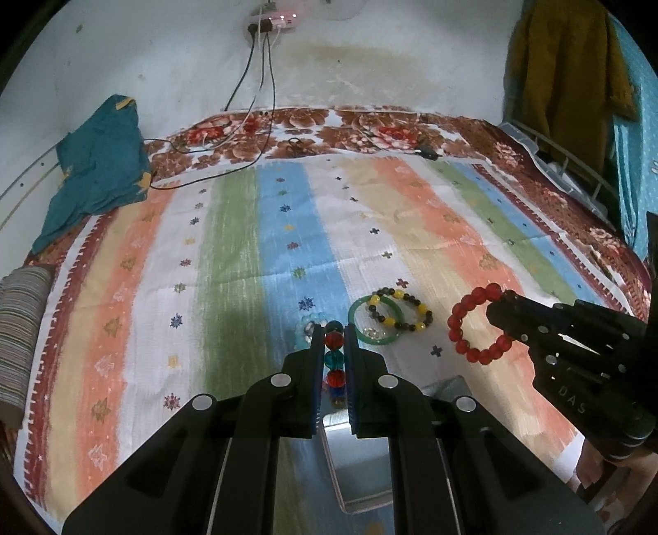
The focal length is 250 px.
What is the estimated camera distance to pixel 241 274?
36.2 centimetres

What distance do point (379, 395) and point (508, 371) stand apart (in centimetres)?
30.7

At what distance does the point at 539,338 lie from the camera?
10.4 centimetres

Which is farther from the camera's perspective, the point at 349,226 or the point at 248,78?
the point at 248,78

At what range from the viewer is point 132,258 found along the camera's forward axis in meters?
0.365

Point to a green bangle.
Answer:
(362, 329)

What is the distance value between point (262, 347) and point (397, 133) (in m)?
0.820

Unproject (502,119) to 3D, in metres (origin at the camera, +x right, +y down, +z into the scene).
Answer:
(0.898, -0.806, 0.932)

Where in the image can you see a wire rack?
(567, 160)

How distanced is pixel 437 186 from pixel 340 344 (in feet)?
1.964

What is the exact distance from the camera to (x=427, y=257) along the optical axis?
1.312ft

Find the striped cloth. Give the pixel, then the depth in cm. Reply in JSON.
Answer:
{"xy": [287, 230], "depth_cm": 43.5}

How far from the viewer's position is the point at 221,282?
348 millimetres

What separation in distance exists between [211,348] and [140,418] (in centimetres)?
13.7

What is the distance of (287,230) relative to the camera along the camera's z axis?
43.5 cm

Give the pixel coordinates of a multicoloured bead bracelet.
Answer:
(334, 353)

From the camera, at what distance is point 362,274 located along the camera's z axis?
371 mm

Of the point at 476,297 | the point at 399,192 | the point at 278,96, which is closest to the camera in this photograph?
the point at 476,297

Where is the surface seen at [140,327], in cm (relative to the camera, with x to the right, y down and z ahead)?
(-27.7, 8.0, 27.8)

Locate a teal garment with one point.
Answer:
[98, 168]

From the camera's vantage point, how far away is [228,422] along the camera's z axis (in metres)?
0.062

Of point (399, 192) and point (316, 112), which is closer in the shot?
point (399, 192)

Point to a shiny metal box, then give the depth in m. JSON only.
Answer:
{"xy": [362, 460], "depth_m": 0.199}
